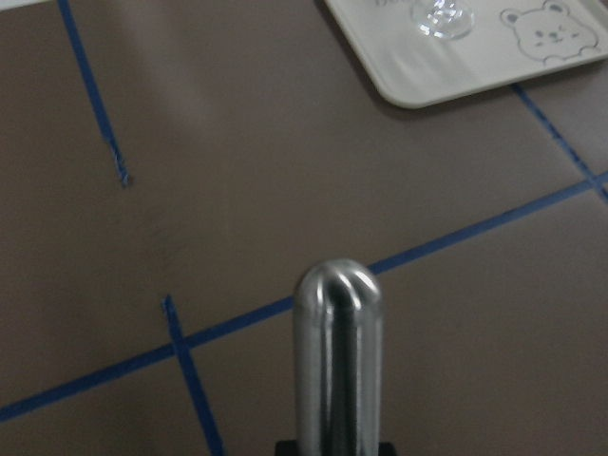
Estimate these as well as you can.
> Could you estimate how far pixel 351,93 is from the camera?
46.0 cm.
> If you stretched a string from pixel 532,359 straight to pixel 85,236, how long would it be?
38.1 cm.
> Find the depth of pixel 79,402.
31.5 cm.
> Where along the depth axis is pixel 85,236, counting from the camera?
37.0 cm.
> Pixel 325,370 and pixel 532,359: which of them is farther from the lens?
Pixel 532,359.
> Could you estimate how far pixel 539,341 is from the camera?
36.2 cm.
